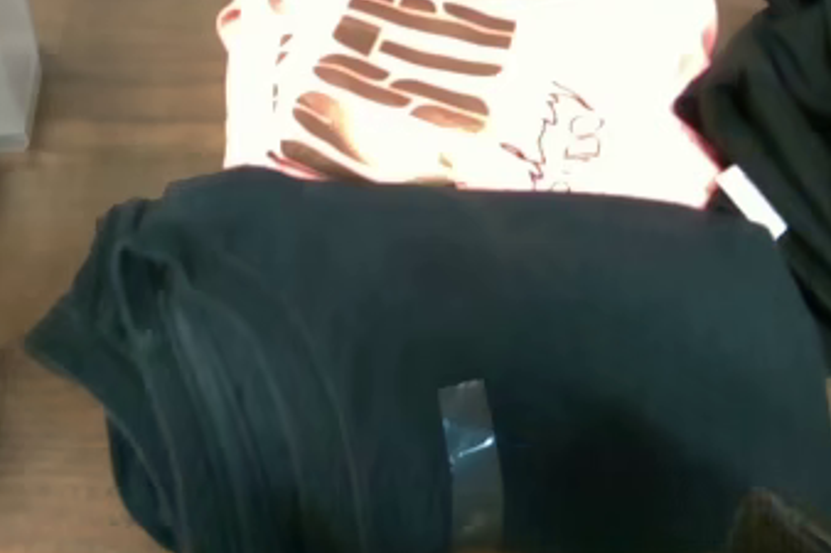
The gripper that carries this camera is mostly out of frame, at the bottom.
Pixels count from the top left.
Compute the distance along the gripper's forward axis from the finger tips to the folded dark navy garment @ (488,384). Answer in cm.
9.9 cm.
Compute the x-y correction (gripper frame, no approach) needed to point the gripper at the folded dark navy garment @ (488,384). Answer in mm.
Right by 39 mm; down by 42 mm.
